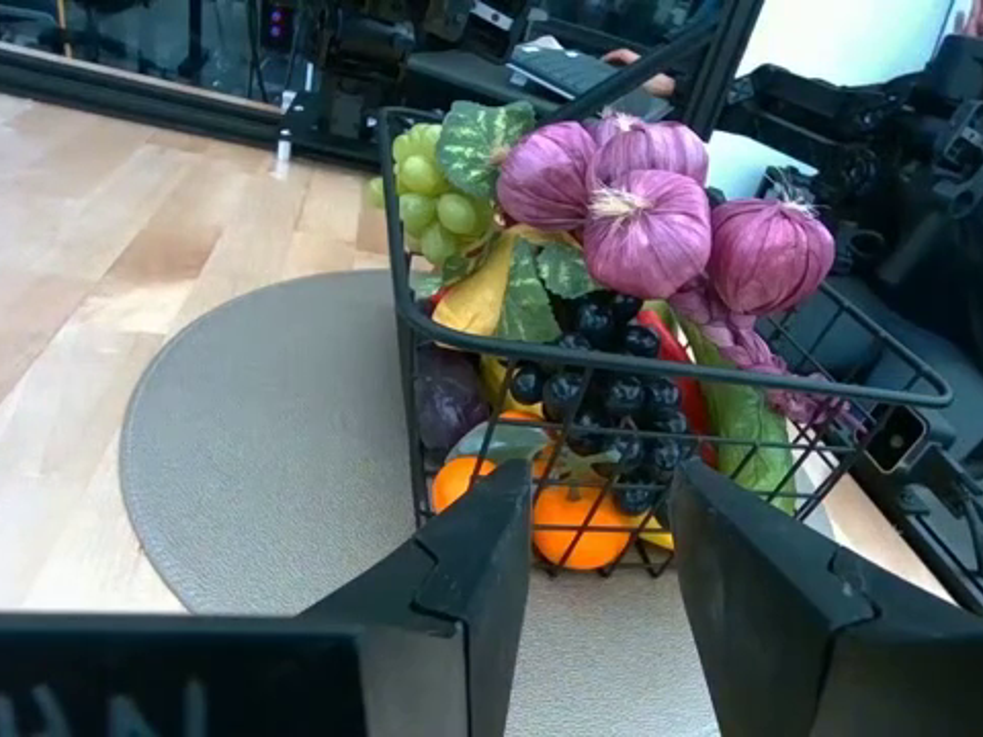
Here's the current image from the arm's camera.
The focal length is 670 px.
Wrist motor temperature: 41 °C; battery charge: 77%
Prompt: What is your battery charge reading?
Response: My battery charge is 77%.

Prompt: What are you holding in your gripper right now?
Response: Nothing; the gripper's jaws are open and empty in front of the basket.

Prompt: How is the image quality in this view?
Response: Bright but slightly soft.

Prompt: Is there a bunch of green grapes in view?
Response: Yes, there is a bunch of green grapes in the wire basket.

Prompt: Fingertips: closer than 400 mm to the orange at (580, 521)?
Response: yes

